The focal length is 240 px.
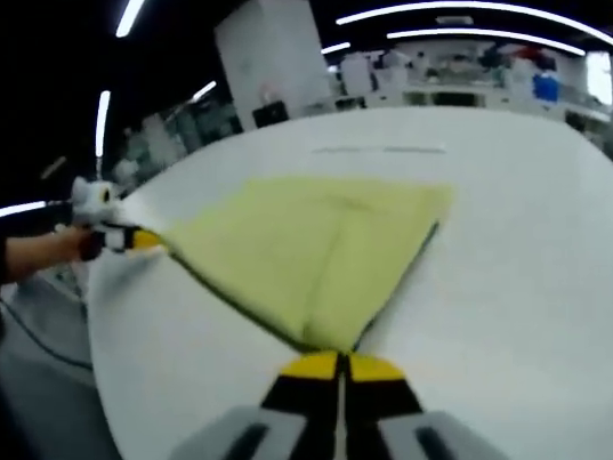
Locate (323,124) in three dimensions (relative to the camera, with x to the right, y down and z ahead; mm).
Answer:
(56, -394, 841)

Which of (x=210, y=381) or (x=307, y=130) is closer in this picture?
(x=210, y=381)

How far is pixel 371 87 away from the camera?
2.088 metres

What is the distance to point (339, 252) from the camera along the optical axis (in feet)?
0.594

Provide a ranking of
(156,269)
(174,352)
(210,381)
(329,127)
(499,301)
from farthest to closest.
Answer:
(329,127), (156,269), (174,352), (210,381), (499,301)

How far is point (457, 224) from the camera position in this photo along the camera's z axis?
19.3 cm

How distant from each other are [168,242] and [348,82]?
2.478 metres

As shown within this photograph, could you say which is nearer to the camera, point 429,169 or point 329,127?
point 429,169

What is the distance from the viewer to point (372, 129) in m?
0.586

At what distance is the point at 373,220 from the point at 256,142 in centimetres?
87.9

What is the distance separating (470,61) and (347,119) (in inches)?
232.56

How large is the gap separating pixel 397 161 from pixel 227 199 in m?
0.297

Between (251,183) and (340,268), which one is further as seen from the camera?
(251,183)

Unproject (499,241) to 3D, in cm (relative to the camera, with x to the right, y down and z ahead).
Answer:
(16.2, 0.8, 15.6)

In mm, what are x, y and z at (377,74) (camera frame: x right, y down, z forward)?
(657, -1584, 1985)

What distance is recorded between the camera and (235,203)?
1.221 ft

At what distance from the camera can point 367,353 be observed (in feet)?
0.403

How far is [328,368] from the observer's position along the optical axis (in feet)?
0.299

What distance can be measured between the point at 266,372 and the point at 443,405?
107mm

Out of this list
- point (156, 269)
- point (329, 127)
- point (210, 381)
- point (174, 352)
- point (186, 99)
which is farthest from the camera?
point (186, 99)

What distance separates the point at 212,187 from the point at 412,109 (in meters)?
0.757

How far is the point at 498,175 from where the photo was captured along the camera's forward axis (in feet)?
0.790

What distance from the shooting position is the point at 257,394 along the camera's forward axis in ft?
0.396
